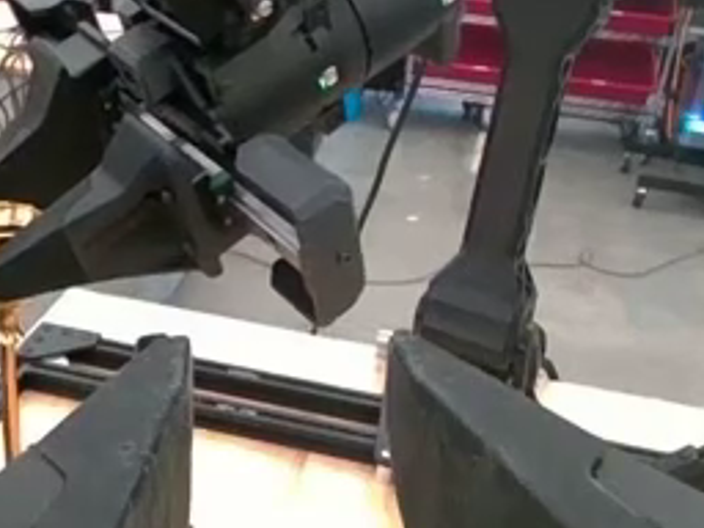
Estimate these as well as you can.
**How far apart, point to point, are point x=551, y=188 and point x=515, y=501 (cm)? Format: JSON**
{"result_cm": 406.3}

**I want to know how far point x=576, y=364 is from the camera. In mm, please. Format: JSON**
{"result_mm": 2678}

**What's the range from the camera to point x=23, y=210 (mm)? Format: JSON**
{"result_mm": 287}

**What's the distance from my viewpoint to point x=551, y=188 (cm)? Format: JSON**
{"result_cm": 403.5}

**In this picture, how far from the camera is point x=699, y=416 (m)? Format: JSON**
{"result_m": 0.866}

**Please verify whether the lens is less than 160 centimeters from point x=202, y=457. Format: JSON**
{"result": true}

